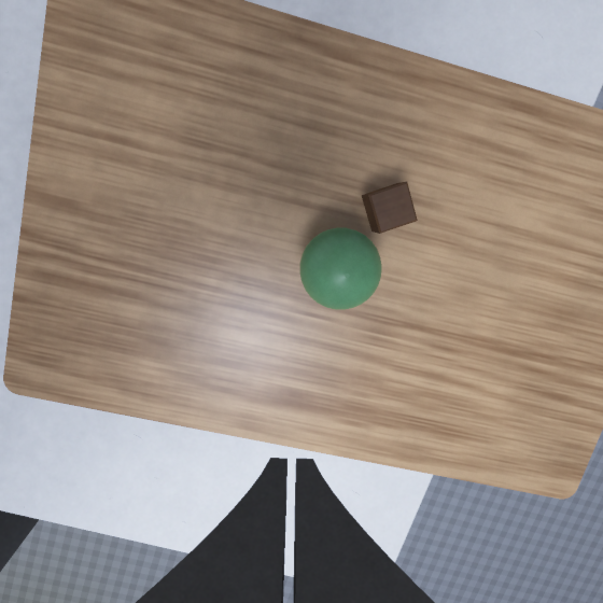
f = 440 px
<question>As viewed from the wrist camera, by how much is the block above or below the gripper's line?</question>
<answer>Up: 6.2 centimeters</answer>
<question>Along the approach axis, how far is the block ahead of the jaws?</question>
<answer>Approx. 19.6 centimeters</answer>
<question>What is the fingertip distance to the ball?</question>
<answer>Approx. 16.4 centimeters</answer>
